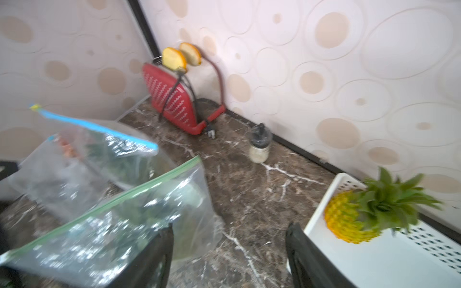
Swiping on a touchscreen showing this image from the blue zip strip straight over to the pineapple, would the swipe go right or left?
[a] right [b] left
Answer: [a]
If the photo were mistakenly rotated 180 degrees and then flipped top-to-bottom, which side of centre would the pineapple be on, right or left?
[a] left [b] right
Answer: [a]
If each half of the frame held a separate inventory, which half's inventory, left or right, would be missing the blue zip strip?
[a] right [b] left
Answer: [a]
